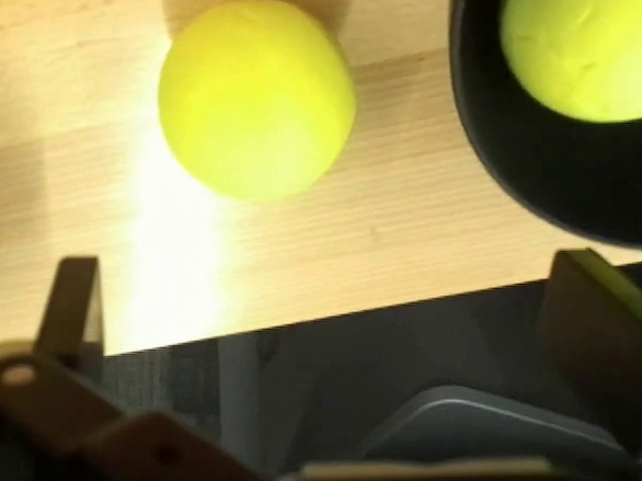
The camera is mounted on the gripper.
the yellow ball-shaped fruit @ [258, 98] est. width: 5.7 centimeters
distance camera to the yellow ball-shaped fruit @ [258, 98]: 21.7 centimeters
